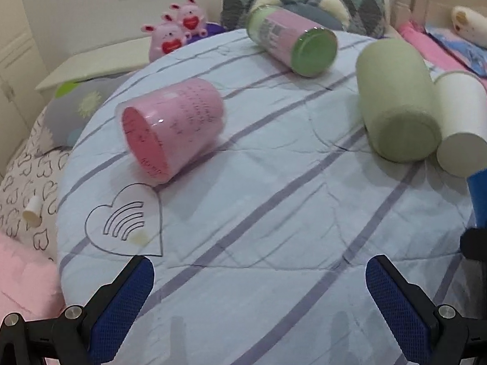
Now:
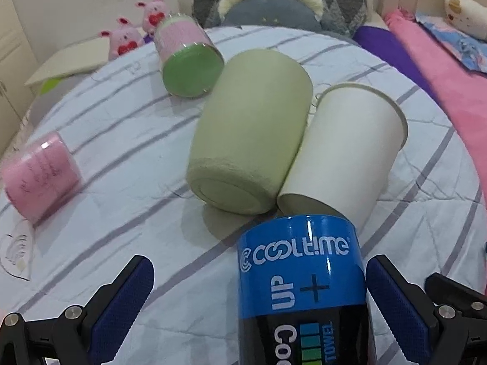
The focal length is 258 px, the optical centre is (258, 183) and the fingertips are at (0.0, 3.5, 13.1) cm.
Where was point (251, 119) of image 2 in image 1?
[421, 84]
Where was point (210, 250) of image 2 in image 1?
[395, 190]
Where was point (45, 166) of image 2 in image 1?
[200, 108]
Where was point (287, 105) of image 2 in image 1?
[429, 80]
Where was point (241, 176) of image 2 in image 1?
[433, 120]
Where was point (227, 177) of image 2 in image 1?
[426, 120]
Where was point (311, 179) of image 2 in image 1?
[466, 125]
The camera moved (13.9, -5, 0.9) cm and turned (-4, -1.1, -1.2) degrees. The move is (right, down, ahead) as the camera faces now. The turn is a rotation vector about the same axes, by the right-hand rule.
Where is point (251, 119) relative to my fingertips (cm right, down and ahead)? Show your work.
Same point in image 1: (421, 84)
Lens distortion: too large to triangulate
Depth: about 14.7 cm
Right of the camera: about -0.4 cm
Down from the camera: about -3.8 cm
From the fingertips = (right, down, depth) - fingertips = (-0.4, -3.8, 14.7) - (0.0, 3.5, 13.1) = (-0.4, -7.3, 1.6) cm
If I closed now, would that point be between the fingertips? no
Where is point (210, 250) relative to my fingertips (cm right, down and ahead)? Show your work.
Same point in image 1: (395, 190)
Lens distortion: too large to triangulate
Depth: about 16.4 cm
Right of the camera = (x - centre x) * depth / focal length = (210 - 258) * 16.4 / 258 = -3.1 cm
Down from the camera = (y - centre y) * depth / focal length = (250 - 183) * 16.4 / 258 = 4.3 cm
From the fingertips = (right, down, depth) - fingertips = (-3.1, 4.3, 16.4) - (0.0, 3.5, 13.1) = (-3.1, 0.8, 3.3) cm
If I closed now, would that point be between the fingertips? no
